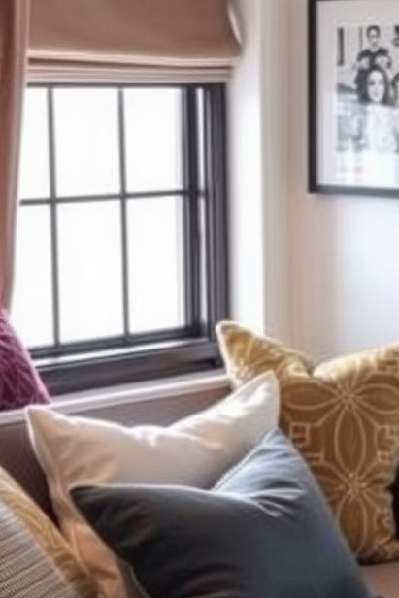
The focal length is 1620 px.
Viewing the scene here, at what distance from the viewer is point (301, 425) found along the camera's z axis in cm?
333

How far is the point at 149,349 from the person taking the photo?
167 inches

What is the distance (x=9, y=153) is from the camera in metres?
3.74

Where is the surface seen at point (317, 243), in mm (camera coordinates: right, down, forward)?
(315, -149, 4294)

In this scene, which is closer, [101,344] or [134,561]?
[134,561]

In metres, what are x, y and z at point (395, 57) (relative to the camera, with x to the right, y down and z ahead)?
(0.49, -0.60, 4.00)

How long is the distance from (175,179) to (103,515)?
1.76 meters

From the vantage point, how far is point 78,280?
13.6 feet

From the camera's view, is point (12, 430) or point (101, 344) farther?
point (101, 344)

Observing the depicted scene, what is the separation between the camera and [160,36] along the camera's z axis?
4.06 meters

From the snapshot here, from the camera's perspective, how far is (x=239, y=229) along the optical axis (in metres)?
4.32

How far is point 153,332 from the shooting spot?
4.30m

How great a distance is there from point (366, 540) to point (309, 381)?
0.37 meters

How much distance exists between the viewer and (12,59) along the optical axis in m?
3.72

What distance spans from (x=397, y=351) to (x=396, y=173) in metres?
0.68

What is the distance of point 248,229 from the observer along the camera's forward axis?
169 inches

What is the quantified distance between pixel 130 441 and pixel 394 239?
1.37 meters

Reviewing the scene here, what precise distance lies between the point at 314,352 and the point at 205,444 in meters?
1.33

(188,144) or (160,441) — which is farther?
(188,144)

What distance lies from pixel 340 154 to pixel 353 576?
1537 mm

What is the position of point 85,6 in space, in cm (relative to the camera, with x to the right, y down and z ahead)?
(-27, -70, 391)
